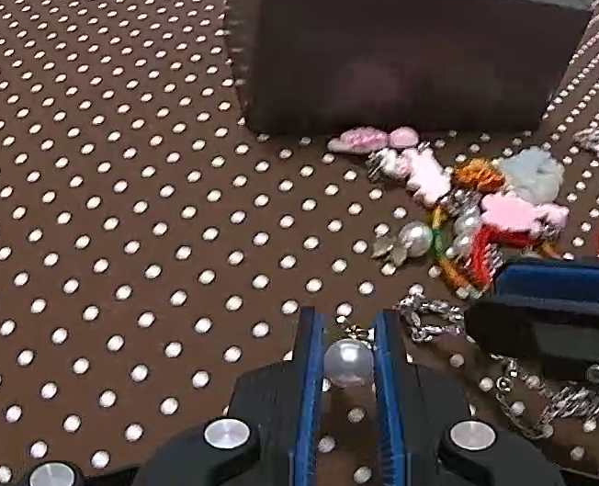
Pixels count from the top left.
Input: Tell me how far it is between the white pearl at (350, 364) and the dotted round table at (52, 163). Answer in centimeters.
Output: About 13.0 cm apart.
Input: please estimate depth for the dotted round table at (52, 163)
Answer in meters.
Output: About 0.187 m.
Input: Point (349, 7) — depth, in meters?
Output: I'd say 0.179 m.
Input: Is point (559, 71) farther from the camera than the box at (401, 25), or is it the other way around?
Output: I think point (559, 71).
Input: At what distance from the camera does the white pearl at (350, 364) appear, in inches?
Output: It's roughly 4.9 in from the lens.
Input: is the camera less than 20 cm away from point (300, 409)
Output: Yes.
